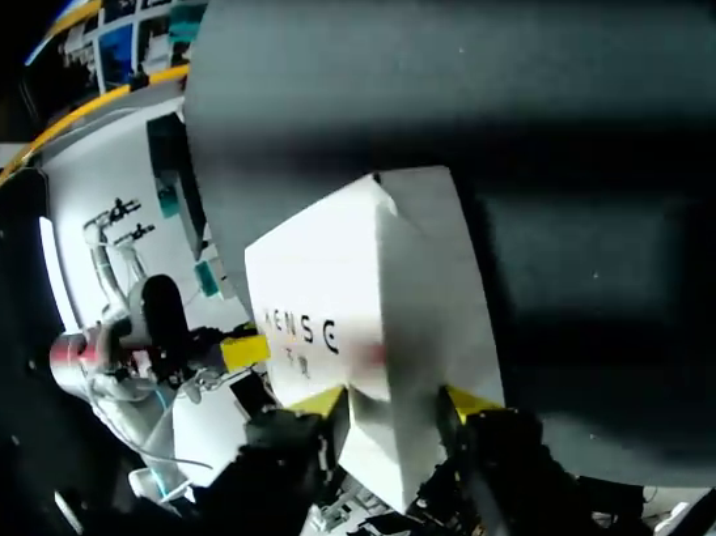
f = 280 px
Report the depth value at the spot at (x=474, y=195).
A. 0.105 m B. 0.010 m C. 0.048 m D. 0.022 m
A. 0.105 m
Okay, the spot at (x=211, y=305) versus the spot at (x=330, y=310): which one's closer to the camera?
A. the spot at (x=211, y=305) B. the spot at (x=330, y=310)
B. the spot at (x=330, y=310)
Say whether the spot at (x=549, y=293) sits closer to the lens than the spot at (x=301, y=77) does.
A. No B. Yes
B. Yes
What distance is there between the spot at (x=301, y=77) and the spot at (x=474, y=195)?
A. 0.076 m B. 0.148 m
B. 0.148 m
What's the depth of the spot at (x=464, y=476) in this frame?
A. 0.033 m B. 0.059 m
B. 0.059 m
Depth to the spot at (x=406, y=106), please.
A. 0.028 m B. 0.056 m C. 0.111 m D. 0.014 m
C. 0.111 m
